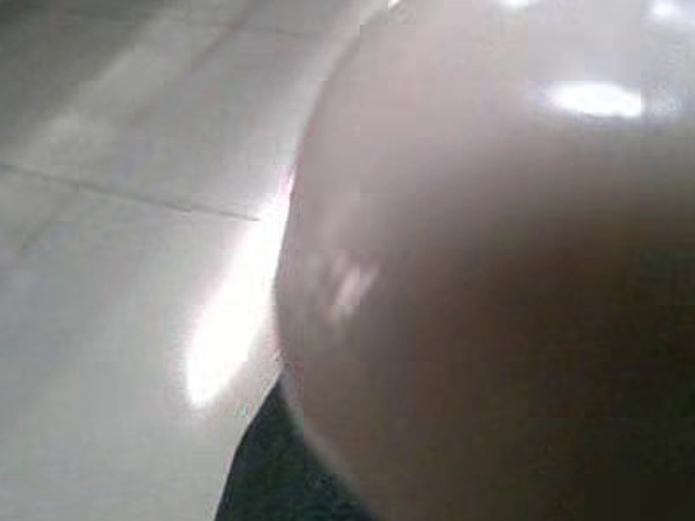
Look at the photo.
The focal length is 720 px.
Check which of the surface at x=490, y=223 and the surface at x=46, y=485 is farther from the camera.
The surface at x=46, y=485.

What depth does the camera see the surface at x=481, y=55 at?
Approx. 4.8 cm.

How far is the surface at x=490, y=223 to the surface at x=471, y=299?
Approx. 0.5 cm.

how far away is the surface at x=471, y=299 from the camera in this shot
Approx. 4.6 cm.

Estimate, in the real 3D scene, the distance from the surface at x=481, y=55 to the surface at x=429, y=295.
Approx. 1.7 cm.

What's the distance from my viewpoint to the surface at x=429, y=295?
Approx. 4.8 cm.

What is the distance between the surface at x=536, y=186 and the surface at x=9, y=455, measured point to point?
Approx. 97.5 cm.

